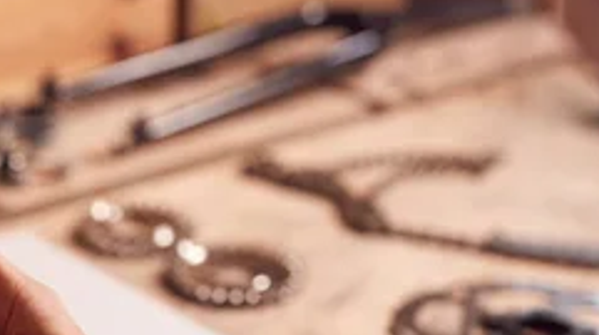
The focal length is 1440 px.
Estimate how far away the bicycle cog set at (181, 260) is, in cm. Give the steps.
Edge pixels: (79, 218), (283, 297)
Physical size ≈ 16.3 cm
Size in pixels = sqrt((283 - 79)^2 + (297 - 218)^2) = 219 px
Distance = focal length * physical size / size in pixels = 1440 * 16.3 / 219 = 107.2 cm
